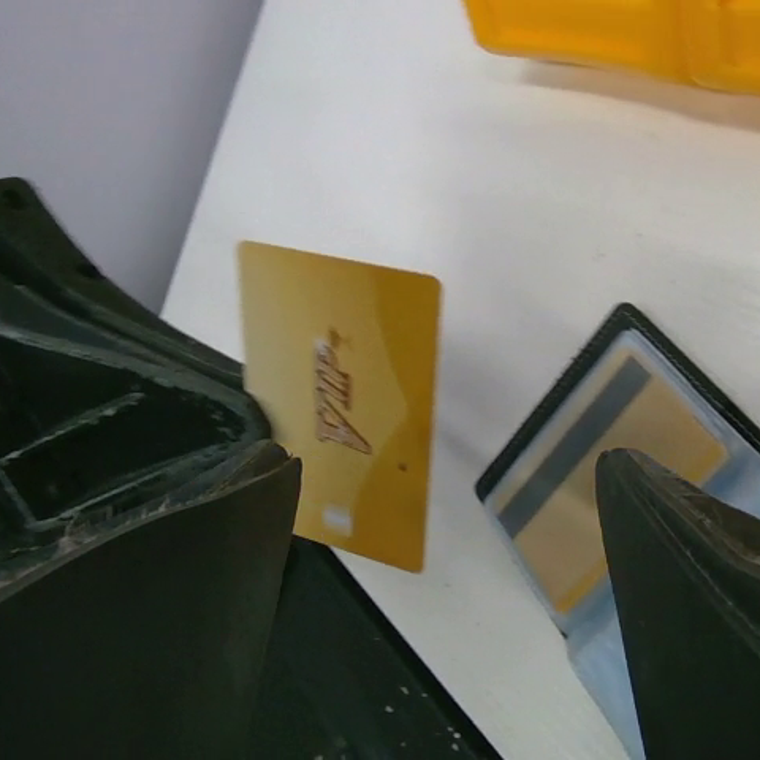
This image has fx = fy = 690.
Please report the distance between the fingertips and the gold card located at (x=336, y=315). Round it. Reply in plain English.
It's 0.04 m.
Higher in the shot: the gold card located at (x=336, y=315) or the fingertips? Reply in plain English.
The gold card located at (x=336, y=315) is higher in the shot.
